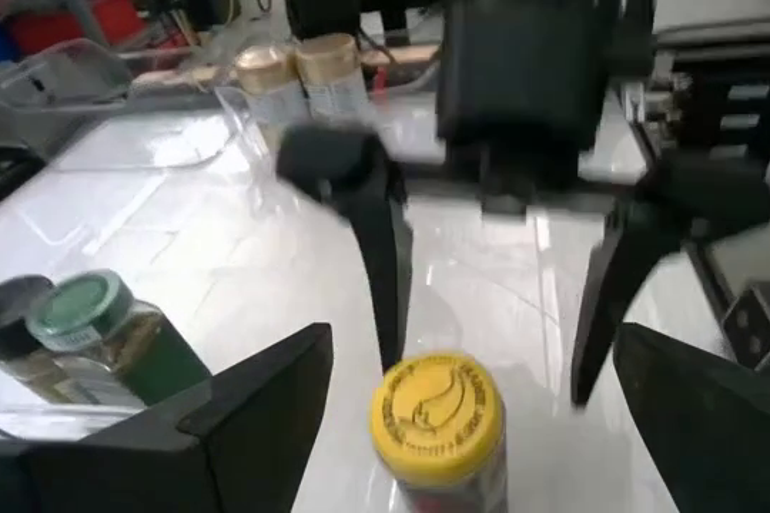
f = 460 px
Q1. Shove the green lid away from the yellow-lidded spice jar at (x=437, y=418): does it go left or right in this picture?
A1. left

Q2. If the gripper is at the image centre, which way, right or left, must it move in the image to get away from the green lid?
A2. right

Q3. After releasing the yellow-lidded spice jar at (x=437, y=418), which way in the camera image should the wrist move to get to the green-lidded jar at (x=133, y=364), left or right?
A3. left

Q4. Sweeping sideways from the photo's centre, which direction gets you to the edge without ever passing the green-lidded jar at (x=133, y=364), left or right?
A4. right

